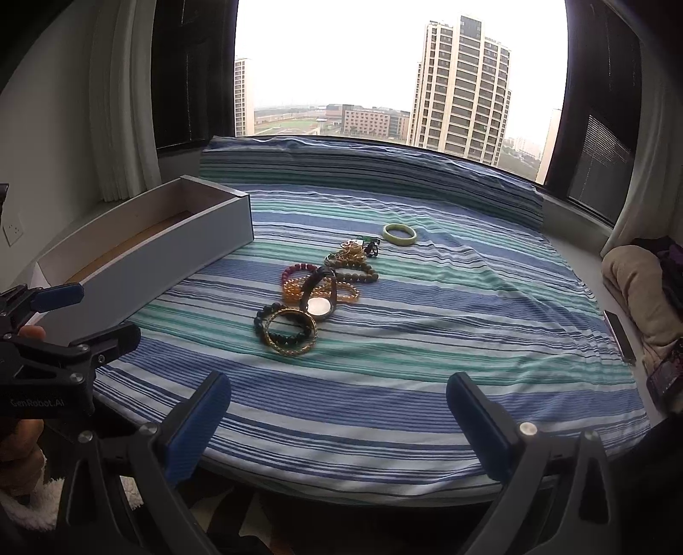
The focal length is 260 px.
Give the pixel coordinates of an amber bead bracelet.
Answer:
[299,290]

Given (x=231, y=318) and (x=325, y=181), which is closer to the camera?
(x=231, y=318)

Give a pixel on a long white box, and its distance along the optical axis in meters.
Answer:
(150, 256), 0.317 meters

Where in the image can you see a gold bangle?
(291, 331)

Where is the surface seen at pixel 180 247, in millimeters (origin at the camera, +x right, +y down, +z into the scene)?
(-252, -73, 356)

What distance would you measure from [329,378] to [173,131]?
1.147 metres

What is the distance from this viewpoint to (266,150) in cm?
68.4

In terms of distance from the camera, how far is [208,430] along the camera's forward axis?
0.081 meters

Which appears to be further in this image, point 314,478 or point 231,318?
point 231,318

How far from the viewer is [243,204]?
0.418m

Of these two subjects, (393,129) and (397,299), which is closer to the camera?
(397,299)

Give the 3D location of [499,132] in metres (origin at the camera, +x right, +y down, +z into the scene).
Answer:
(0.611, -0.616, 0.727)

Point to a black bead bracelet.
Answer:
[259, 321]

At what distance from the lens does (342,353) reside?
304mm

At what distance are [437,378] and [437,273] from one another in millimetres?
212

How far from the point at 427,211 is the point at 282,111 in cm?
62.5

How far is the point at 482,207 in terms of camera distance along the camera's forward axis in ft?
2.251

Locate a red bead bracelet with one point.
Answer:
[295, 268]

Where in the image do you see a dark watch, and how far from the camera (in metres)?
(318, 299), 0.358 metres

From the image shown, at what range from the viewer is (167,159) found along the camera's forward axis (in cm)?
73.0

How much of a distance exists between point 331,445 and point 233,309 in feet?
0.731

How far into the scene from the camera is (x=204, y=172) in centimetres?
73.4

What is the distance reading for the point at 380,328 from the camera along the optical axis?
1.101 feet
